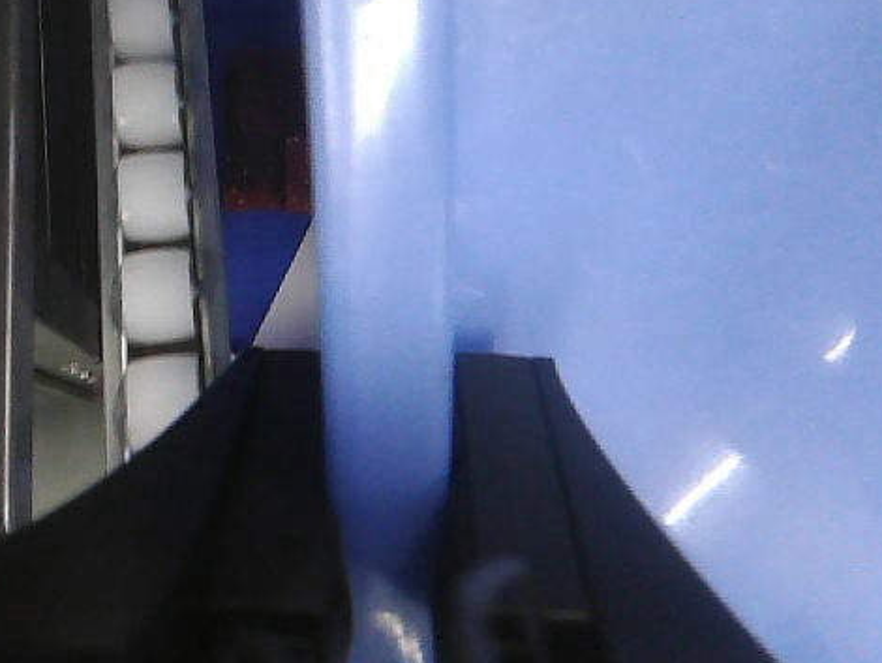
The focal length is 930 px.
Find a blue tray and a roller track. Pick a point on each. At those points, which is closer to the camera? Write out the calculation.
Blue tray: pixel (700, 185), depth ~ 15.9 cm
Roller track: pixel (156, 185), depth ~ 32.8 cm
Depths: 15.9 < 32.8
Closer: blue tray
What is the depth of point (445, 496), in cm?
9.3
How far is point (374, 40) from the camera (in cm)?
8.4
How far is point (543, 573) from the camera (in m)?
0.075
